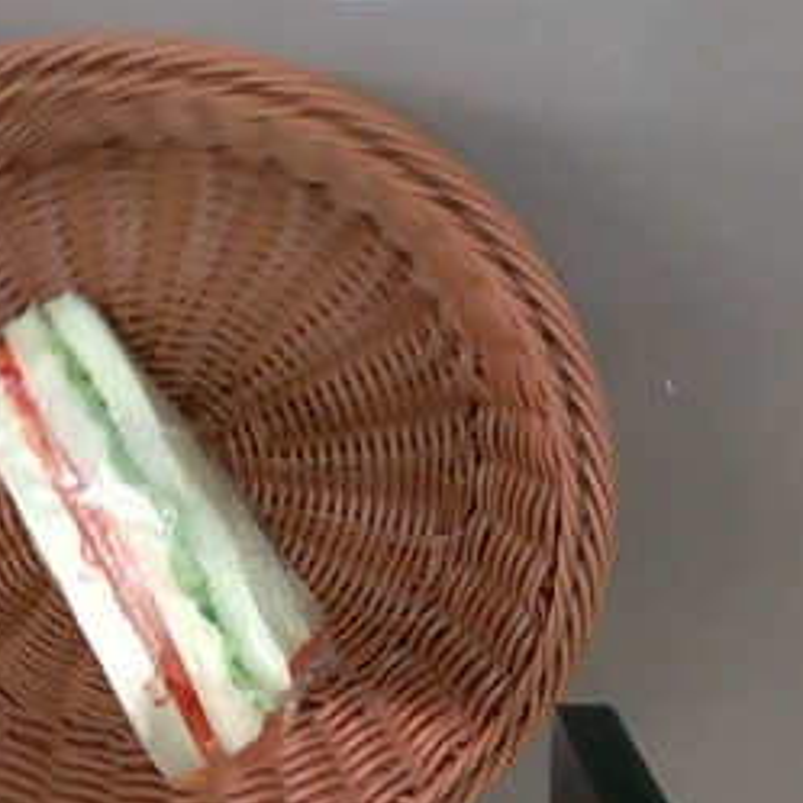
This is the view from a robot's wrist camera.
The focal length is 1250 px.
[request] If a gripper carried one of them right in front of its camera, which would leave more of the scene visible, the sandwich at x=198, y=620 or the basket at x=340, y=307?
A. the basket B. the sandwich
[reply] B
[request] Would someone be mistaken to describe the sandwich as bigger than the basket at x=340, y=307?
A. yes B. no
[reply] A
